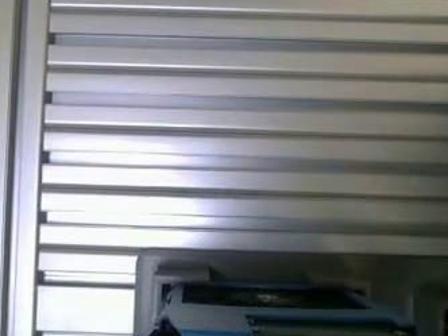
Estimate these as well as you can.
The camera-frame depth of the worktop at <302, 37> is 0.355 meters.
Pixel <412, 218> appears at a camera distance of 0.353 meters.
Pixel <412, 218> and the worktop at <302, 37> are 0.138 meters apart.
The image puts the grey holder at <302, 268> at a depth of 0.348 meters.
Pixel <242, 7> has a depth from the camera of 0.355 meters.
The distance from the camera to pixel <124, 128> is 0.351 meters.
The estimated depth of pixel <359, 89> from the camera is 0.355 meters.
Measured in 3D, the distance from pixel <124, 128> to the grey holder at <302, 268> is 0.148 meters.
